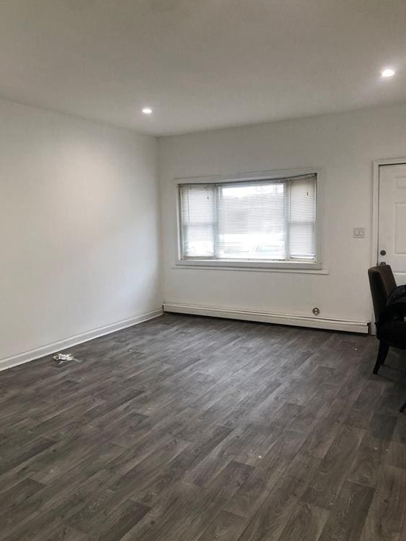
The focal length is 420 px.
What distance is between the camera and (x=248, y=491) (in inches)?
83.7

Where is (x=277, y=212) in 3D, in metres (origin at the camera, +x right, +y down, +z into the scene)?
(0.96, -0.76, 5.43)

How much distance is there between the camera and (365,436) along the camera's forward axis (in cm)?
264

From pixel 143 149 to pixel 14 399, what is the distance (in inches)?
146

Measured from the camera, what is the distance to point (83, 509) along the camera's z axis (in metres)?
2.02

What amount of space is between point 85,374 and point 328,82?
3.41m

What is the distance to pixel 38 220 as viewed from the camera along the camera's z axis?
14.2 ft

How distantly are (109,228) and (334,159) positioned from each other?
2.84 metres

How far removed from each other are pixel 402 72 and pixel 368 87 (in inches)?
16.5

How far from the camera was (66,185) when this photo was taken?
4.61 meters

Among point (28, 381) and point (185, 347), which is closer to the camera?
point (28, 381)

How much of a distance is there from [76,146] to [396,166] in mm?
3559

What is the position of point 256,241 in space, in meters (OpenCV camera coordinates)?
(0.72, -0.40, 5.64)

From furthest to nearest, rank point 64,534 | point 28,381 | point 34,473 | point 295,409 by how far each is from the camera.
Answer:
point 28,381 → point 295,409 → point 34,473 → point 64,534

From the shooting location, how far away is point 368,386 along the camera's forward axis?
342 cm

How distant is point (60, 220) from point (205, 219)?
2.15m

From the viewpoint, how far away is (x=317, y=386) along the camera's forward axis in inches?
136

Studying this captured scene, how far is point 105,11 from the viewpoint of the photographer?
7.72ft

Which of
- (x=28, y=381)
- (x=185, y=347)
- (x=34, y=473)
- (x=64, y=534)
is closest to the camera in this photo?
(x=64, y=534)

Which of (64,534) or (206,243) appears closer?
(64,534)

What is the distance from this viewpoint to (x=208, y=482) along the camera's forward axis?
2.21 meters

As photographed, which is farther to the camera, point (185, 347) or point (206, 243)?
point (206, 243)

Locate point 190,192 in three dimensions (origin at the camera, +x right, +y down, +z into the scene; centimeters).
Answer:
(-18, -113, 603)
